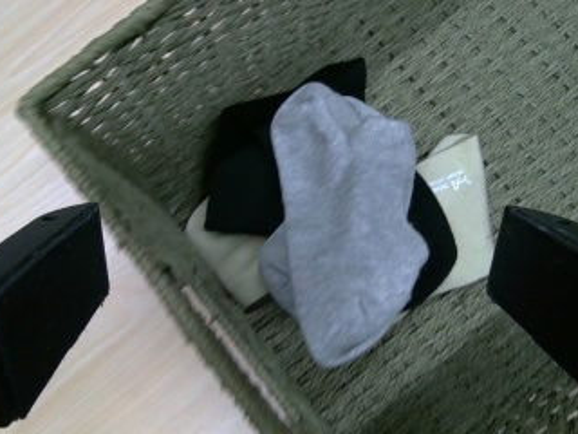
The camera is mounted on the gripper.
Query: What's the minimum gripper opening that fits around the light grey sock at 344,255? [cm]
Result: 6.4
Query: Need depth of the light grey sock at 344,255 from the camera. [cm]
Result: 16.6
